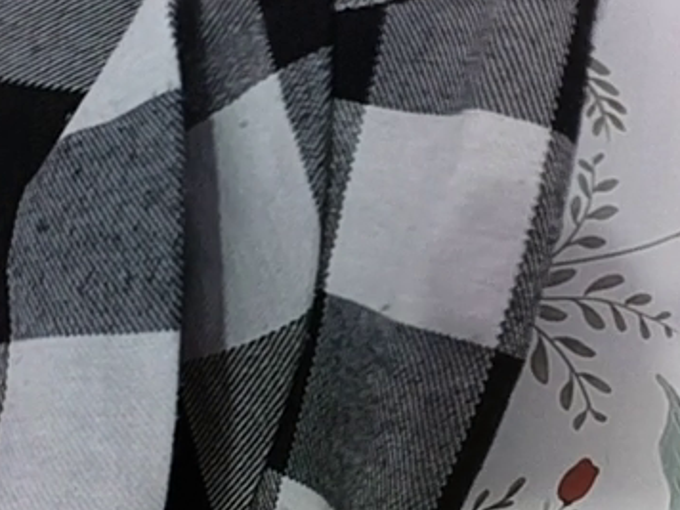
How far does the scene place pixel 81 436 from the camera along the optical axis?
9.5 centimetres

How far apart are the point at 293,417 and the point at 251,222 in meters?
0.036

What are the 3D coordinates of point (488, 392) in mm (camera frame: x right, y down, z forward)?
(23, 21, 98)

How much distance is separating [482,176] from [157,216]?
0.052 metres

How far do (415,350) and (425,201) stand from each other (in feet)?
0.078

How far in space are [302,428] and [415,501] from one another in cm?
2.6

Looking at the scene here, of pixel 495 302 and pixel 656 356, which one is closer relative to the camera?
pixel 495 302

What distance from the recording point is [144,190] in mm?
104

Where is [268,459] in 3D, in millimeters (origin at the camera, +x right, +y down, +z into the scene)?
(-13, 38, 116)

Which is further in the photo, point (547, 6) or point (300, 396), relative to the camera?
point (300, 396)

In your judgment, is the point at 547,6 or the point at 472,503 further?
the point at 472,503

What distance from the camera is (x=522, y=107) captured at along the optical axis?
0.304 feet

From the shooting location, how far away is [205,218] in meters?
0.112

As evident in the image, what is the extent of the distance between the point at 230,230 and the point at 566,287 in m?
0.065

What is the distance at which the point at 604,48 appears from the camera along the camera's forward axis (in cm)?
12.3

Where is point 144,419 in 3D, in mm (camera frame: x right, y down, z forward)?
(-30, 26, 97)

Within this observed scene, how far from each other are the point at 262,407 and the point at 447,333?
3.7 cm

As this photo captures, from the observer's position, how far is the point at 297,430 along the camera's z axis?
11.7cm

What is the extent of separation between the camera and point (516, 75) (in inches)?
3.65

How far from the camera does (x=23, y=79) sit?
0.121m

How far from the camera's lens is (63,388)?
0.320 ft
